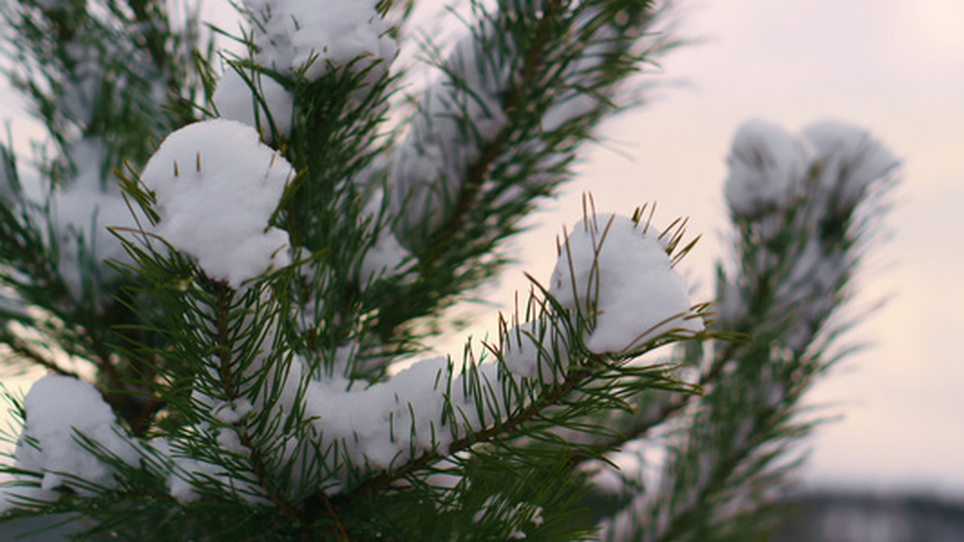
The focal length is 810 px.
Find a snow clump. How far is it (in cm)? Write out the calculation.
Position in the image: (221, 199)
Opposite edges: (189, 125), (254, 277)
Size in the image = sqrt((254 - 189)**2 + (277 - 125)**2) = 165 px
Physical size ~ 7.0 cm
Depth = focal length * physical size / size in the image = 810 * 7.0 / 165 = 34.4 cm
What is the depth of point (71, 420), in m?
0.505
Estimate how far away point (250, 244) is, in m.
0.340
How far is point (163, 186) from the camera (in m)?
0.346
